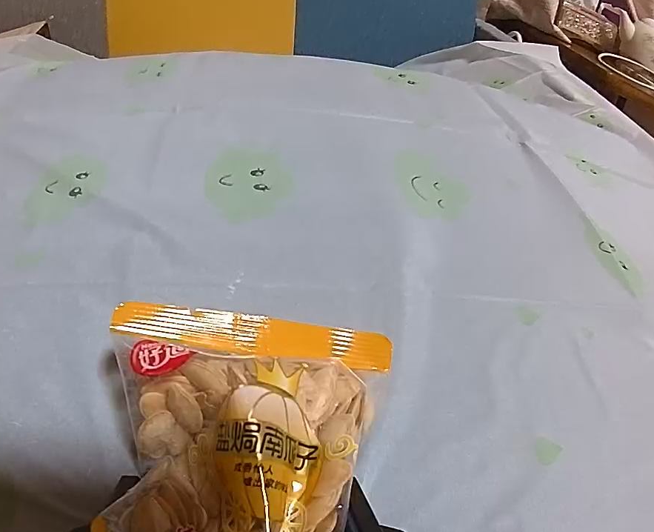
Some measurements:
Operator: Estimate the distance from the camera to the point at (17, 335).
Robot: 135 mm.
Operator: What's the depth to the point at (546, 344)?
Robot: 173 mm.
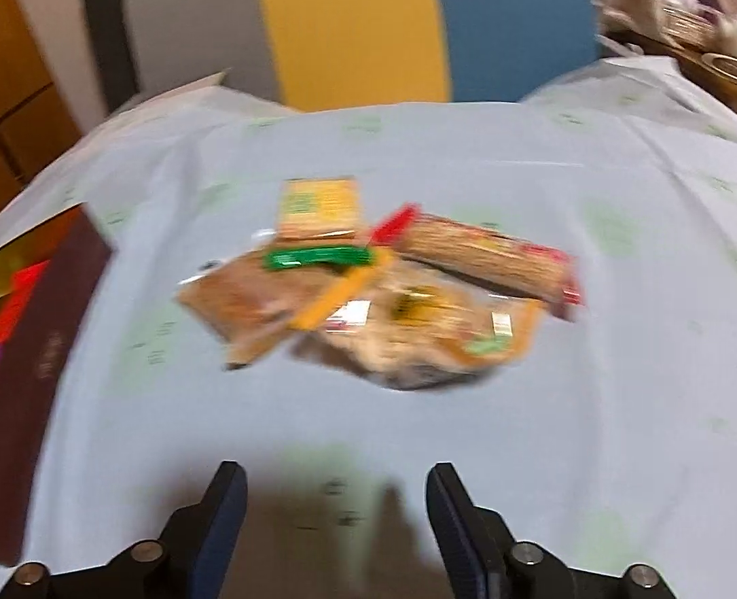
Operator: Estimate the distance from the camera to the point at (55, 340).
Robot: 219 mm.
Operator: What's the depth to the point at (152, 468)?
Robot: 168 mm.
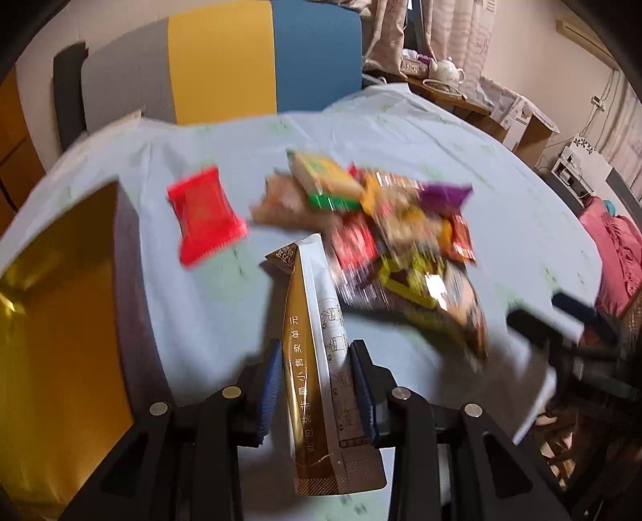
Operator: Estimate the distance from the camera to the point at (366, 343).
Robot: 158 mm.
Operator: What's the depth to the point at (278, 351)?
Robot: 108 mm.
